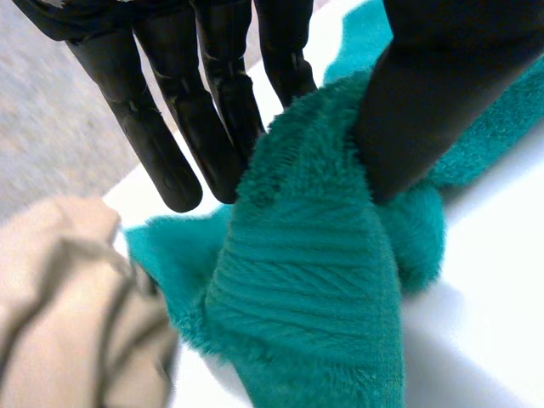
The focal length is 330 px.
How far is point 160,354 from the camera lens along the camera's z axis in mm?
166

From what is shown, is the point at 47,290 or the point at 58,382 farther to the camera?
the point at 47,290

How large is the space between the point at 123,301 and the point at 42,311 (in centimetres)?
4.2

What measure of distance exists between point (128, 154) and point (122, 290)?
449mm

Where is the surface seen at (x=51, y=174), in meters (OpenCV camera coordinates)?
(-0.347, -0.050, 0.519)

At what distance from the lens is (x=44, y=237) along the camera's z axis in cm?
21.0

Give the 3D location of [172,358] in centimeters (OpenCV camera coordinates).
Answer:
(-5.3, 8.0, 17.4)

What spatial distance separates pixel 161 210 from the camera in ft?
1.181

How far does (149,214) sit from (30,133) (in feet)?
0.914

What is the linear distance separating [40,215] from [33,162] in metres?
0.233

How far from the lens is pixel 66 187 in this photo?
1.748 feet

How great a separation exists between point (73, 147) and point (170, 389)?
1.582 ft

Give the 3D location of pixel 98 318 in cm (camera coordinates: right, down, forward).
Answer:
(-8.3, 5.3, 15.7)

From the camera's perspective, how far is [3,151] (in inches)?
18.97

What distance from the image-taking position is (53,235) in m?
0.214

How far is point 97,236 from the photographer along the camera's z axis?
1.084 feet

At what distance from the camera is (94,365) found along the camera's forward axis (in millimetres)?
148

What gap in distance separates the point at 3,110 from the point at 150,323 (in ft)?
1.557

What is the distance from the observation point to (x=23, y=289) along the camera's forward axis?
0.565 ft
